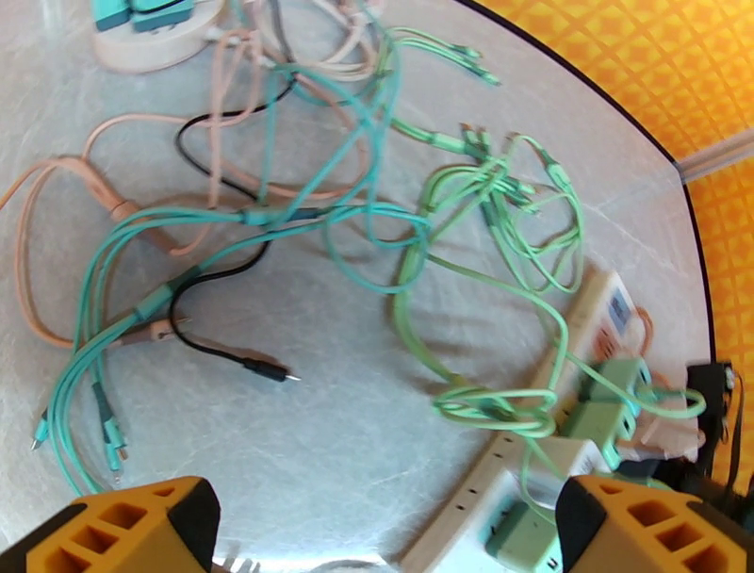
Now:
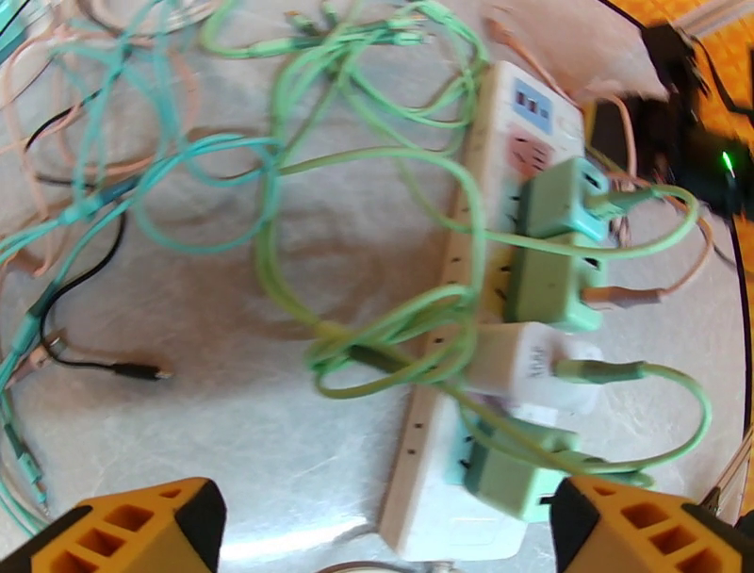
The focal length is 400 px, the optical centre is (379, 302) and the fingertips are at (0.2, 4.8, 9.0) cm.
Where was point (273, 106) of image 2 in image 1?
[430, 196]
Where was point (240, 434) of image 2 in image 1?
[337, 441]
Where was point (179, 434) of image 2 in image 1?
[284, 432]
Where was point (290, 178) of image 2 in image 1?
[429, 264]
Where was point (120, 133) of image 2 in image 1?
[275, 155]
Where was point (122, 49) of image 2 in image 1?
[285, 75]
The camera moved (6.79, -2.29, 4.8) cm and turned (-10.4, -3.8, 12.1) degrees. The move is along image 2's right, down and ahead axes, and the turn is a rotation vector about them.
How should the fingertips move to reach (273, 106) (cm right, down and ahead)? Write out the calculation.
Same point in image 1: (430, 196)
Lens distortion: too large to triangulate
Depth by eye ≈ 19.2 cm
Right of the camera ≈ -5.8 cm
Down from the camera ≈ -10.7 cm
Offset = (right, down, depth) - fingertips = (-5.8, -10.7, 19.2) - (0.2, 4.8, 9.0) = (-6.0, -15.5, 10.2) cm
Between the fingers? no
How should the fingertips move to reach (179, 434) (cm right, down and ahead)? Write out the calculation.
Same point in image 1: (284, 432)
Lens distortion: too large to triangulate
Depth by eye ≈ 15.8 cm
Right of the camera ≈ -9.3 cm
Down from the camera ≈ 6.1 cm
Offset = (right, down, depth) - fingertips = (-9.3, 6.1, 15.8) - (0.2, 4.8, 9.0) = (-9.5, 1.3, 6.8) cm
Between the fingers? no
